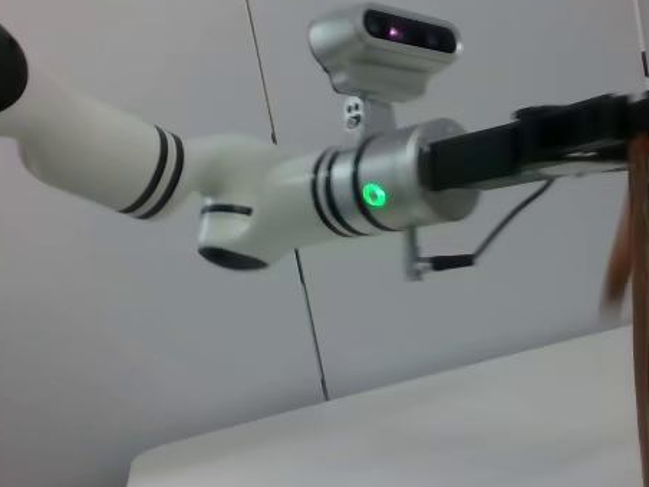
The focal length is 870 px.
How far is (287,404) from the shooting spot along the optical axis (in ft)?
2.896

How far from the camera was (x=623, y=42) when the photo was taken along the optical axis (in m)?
0.885

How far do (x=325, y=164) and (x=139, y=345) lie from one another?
437 mm

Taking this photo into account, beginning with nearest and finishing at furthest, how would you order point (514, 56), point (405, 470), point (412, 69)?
point (412, 69), point (405, 470), point (514, 56)

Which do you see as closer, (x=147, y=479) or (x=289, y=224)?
(x=289, y=224)

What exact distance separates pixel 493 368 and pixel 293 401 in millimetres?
202

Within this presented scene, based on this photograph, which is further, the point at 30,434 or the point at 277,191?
the point at 30,434

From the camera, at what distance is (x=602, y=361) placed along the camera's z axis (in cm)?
80.2

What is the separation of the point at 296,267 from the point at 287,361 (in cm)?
9.4

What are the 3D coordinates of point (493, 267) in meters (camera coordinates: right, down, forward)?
(0.175, 0.025, 0.891)

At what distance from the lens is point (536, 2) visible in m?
0.871

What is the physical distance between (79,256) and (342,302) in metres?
0.255

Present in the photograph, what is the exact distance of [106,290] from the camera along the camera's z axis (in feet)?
2.791

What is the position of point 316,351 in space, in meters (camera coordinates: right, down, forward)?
(-0.008, 0.108, 0.880)

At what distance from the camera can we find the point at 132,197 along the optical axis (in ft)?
1.669

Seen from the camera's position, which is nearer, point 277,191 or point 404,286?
point 277,191

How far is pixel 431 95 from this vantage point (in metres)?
0.867

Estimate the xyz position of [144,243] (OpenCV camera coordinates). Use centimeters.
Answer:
(-17.2, 0.0, 85.1)

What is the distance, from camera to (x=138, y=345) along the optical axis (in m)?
0.860

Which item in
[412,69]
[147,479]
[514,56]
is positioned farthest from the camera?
[514,56]

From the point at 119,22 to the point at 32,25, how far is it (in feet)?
0.251

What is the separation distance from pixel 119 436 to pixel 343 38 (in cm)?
55.8

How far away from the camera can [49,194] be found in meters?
0.835
